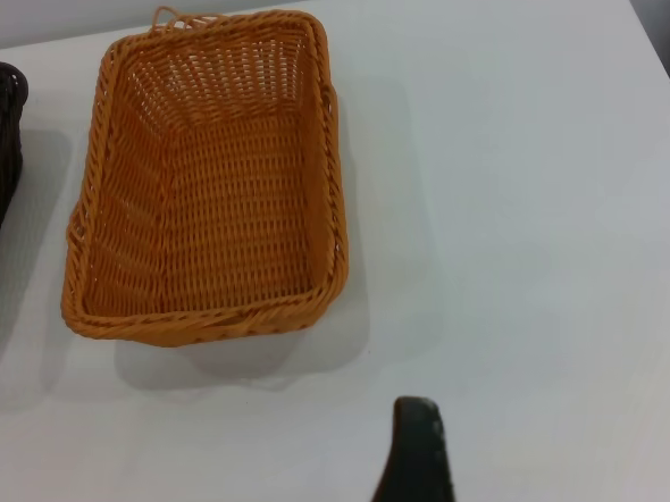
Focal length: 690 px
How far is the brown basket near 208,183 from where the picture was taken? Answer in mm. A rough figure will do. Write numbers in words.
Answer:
Six hundred three millimetres.
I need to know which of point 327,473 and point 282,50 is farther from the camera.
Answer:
Point 282,50.
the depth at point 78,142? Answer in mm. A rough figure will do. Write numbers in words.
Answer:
Six hundred forty-seven millimetres.
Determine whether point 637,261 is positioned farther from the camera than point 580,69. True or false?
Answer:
False.
